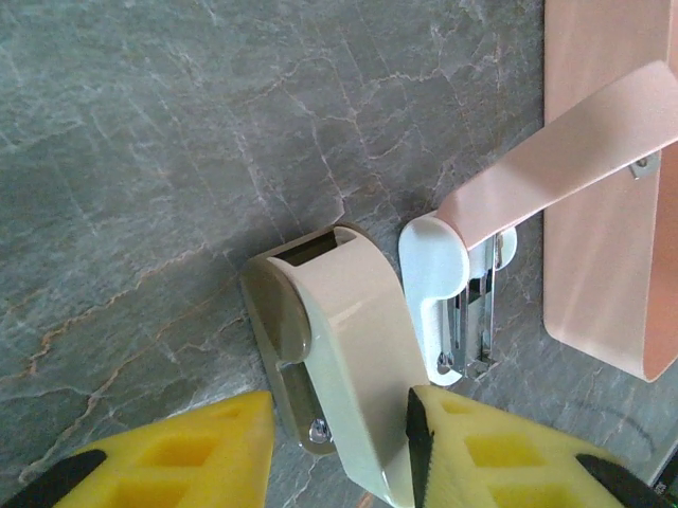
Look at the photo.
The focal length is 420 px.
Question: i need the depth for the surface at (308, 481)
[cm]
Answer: 12.7

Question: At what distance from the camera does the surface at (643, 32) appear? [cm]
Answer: 13.6

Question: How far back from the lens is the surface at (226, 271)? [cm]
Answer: 10.1

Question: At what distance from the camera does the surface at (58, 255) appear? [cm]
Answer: 8.0

